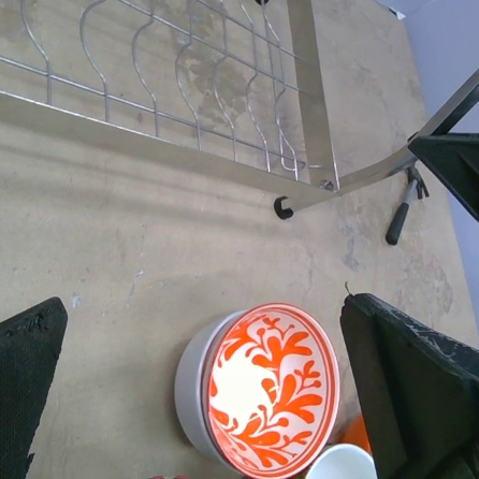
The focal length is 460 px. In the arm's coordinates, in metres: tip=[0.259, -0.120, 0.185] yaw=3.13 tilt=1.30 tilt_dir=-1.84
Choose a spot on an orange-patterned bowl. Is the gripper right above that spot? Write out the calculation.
Orange-patterned bowl: pixel (271, 403)
Where the gripper would land: (13, 347)
Gap right in the image ≈ 0.184 m
Gap up in the image ≈ -0.029 m
Image right, in the arm's axes = (cos(yaw), sin(yaw)) = (cos(3.13), sin(3.13)) = (-1.000, 0.012)
Image up, in the arm's axes = (-sin(yaw), cos(yaw)) = (-0.012, -1.000)
Move = gap right × image right + gap up × image up = 0.184 × (-1.000, 0.012) + (-0.029) × (-0.012, -1.000) = (-0.184, 0.031) m
Goal = tip + move = (0.259, -0.120) + (-0.184, 0.031) = (0.075, -0.089) m
Length of the move = √((-0.184)² + 0.031²) = 0.187 m
Lined up (within 0.02 m)? 0.187 ≥ 0.02, so no
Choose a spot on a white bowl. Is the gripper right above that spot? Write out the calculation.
White bowl: pixel (196, 358)
Where the gripper would land: (13, 347)
Gap right in the image ≈ 0.100 m
Gap up in the image ≈ -0.002 m
Image right, in the arm's axes = (cos(yaw), sin(yaw)) = (cos(3.13), sin(3.13)) = (-1.000, 0.012)
Image up, in the arm's axes = (-sin(yaw), cos(yaw)) = (-0.012, -1.000)
Move = gap right × image right + gap up × image up = 0.100 × (-1.000, 0.012) + (-0.002) × (-0.012, -1.000) = (-0.100, 0.003) m
Goal = tip + move = (0.259, -0.120) + (-0.100, 0.003) = (0.159, -0.117) m
Length of the move = √((-0.100)² + 0.003²) = 0.100 m
Lined up (within 0.02 m)? 0.100 ≥ 0.02, so no
